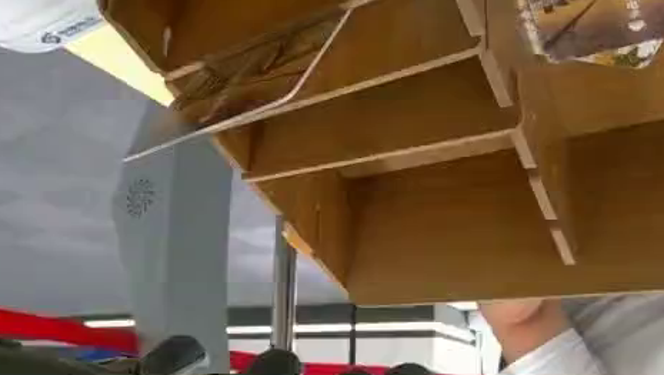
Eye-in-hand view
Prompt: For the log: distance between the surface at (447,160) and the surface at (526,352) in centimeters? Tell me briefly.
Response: Roughly 58.7 centimetres.

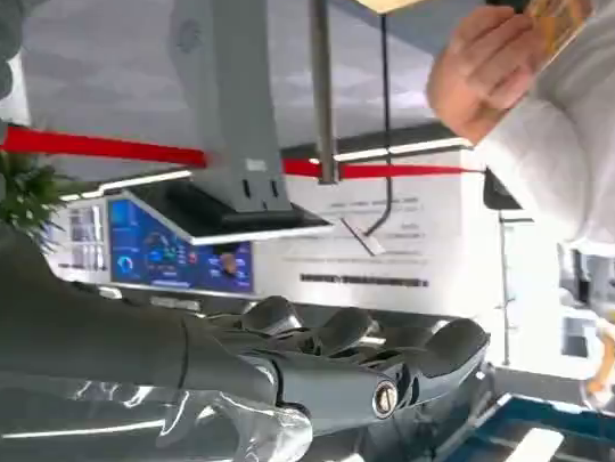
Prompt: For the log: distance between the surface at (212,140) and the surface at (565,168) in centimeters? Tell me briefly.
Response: Roughly 91.6 centimetres.

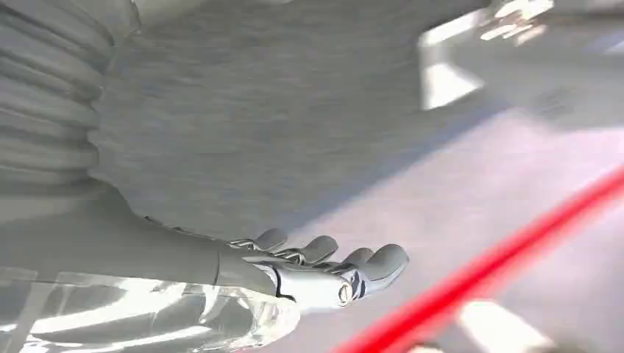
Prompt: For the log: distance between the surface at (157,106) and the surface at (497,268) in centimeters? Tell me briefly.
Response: Roughly 98.9 centimetres.

